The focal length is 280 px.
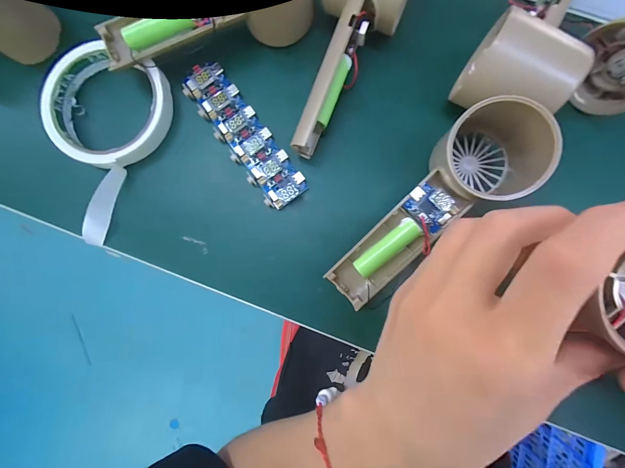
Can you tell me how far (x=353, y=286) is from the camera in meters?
0.208

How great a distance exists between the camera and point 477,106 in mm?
157

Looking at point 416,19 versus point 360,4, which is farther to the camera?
point 416,19

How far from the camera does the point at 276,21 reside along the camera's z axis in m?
0.213

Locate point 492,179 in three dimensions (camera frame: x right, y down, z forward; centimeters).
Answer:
(13.2, -4.0, 20.3)

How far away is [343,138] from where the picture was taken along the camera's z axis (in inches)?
8.71

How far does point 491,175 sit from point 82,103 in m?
0.325

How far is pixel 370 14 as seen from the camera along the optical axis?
18.9 cm

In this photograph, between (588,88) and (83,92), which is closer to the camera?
(588,88)

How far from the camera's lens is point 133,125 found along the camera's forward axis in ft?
0.842

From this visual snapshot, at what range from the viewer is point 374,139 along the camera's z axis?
22.4 centimetres

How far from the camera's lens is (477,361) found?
10.0cm

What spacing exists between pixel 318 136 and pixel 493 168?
0.131 m

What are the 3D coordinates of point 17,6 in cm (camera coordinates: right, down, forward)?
(-21.1, -16.3, 19.9)

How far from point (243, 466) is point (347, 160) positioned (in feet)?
0.818

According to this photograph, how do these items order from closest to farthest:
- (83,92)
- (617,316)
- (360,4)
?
1. (617,316)
2. (360,4)
3. (83,92)

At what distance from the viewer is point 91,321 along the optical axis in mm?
876

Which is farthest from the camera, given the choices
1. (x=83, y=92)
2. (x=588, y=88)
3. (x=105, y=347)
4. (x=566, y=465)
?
(x=105, y=347)

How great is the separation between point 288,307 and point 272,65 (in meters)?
0.198

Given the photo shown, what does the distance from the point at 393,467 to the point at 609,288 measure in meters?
0.125

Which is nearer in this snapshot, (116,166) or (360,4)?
(360,4)

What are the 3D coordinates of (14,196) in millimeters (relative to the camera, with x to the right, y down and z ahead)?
(-262, -33, 244)

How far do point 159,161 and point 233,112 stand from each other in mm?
80
